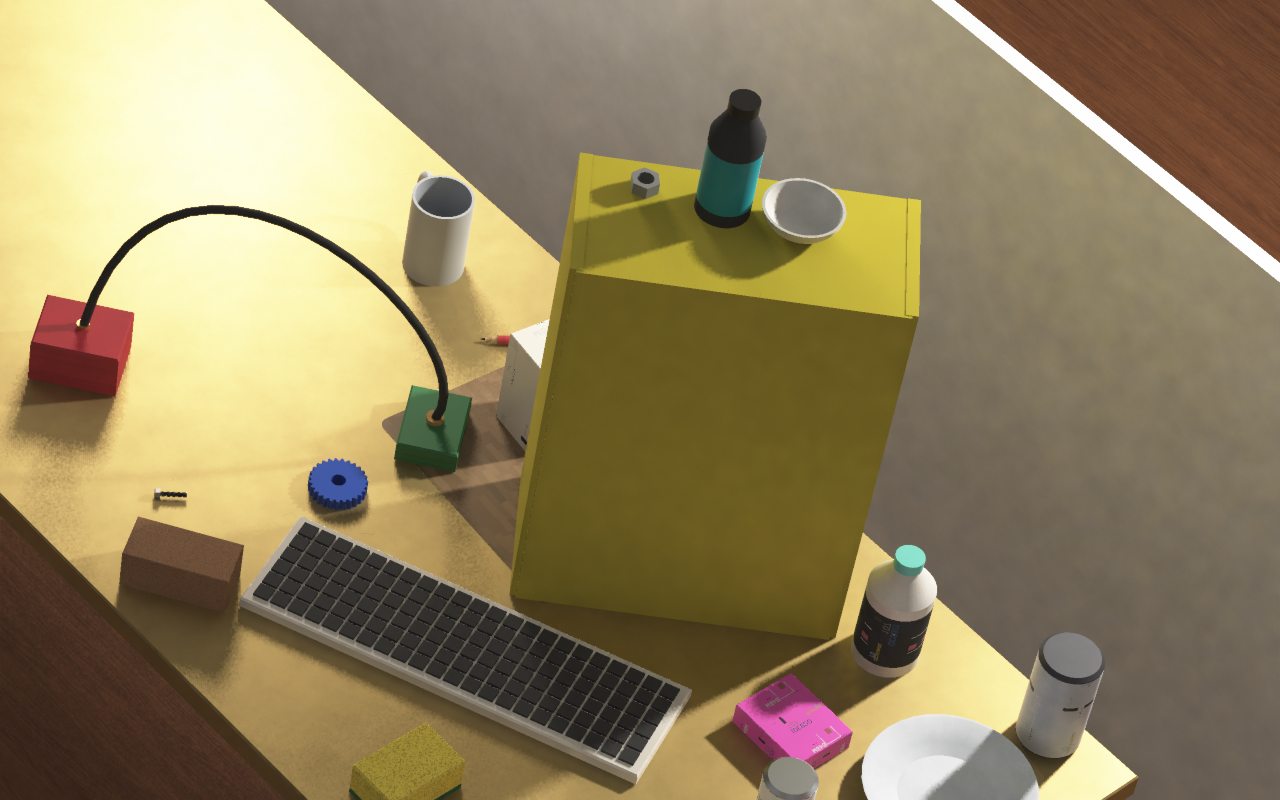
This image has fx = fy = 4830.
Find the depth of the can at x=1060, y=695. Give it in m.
4.7 m
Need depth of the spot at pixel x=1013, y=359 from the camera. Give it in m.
5.2 m
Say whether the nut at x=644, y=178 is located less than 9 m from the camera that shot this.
yes
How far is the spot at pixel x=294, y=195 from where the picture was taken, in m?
5.2 m
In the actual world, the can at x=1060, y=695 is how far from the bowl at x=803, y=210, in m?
0.5 m
